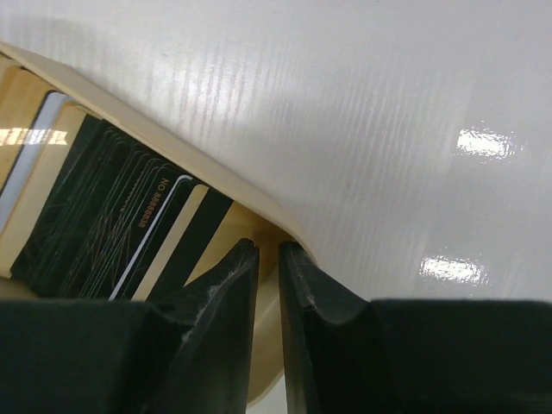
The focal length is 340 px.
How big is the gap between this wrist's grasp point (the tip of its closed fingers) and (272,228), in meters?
0.012

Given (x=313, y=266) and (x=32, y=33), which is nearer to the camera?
(x=313, y=266)

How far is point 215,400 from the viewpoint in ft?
0.218

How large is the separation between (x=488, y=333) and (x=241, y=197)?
0.372ft

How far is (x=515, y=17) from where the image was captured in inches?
6.35

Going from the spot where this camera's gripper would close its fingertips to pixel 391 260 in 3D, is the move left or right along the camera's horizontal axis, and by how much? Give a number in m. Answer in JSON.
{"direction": "right", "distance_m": 0.064}

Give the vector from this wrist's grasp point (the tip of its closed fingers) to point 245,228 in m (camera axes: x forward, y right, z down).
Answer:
(0.005, -0.011, -0.010)

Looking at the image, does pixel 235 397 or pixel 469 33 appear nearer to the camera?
pixel 235 397

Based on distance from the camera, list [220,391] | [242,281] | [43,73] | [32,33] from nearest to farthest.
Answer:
1. [220,391]
2. [242,281]
3. [43,73]
4. [32,33]

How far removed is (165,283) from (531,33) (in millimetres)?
205

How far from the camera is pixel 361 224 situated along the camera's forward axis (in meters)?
0.178

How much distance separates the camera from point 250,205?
0.457 ft

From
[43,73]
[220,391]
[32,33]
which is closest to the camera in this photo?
[220,391]

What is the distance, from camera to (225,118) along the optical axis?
162 mm

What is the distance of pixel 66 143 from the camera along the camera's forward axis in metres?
0.140

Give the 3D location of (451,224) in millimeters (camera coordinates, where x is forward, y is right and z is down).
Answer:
(182, 92, 8)

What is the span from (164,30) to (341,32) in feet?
0.259

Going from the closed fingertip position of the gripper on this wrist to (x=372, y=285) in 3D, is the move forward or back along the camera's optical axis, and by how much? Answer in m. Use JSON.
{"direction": "forward", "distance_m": 0.037}

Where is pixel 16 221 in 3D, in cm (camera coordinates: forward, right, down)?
(14.7, -11.0, 0.5)

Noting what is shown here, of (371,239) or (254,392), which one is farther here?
(371,239)

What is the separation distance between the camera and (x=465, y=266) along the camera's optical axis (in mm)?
187

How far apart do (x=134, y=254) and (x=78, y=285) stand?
0.098ft

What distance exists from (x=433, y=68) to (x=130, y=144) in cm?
14.2

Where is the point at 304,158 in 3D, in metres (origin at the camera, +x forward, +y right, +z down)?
(0.169, 0.014, -0.025)

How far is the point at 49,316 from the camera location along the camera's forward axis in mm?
34

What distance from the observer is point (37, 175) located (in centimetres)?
14.2

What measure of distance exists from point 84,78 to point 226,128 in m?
0.066
